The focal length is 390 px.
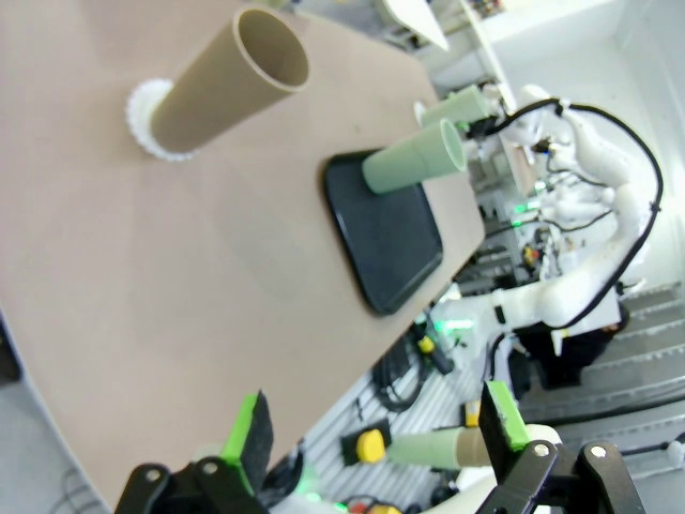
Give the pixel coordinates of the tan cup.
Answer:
(226, 80)

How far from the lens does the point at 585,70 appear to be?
3.046 meters

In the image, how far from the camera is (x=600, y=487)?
0.073m

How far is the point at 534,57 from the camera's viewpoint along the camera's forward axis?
321.3 centimetres

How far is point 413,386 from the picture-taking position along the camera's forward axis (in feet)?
2.971

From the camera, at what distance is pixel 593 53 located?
2.926 metres

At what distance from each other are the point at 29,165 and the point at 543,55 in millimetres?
4284

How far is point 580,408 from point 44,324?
383.1 centimetres

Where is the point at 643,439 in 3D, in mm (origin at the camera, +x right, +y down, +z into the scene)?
(2537, 1428, 2231)

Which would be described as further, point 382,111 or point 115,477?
point 382,111

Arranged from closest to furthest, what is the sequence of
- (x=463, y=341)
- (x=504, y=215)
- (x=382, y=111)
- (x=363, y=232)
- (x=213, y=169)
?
1. (x=213, y=169)
2. (x=363, y=232)
3. (x=382, y=111)
4. (x=463, y=341)
5. (x=504, y=215)

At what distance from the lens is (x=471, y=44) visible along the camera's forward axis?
329.7 cm

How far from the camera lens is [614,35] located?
2719mm

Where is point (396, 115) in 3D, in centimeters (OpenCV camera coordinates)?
(14.0, -34.0, 82.8)

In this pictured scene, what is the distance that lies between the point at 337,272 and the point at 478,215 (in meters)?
0.692

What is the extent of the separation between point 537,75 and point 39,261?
14.437ft

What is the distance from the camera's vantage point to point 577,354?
9.189ft

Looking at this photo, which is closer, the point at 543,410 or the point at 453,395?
the point at 453,395
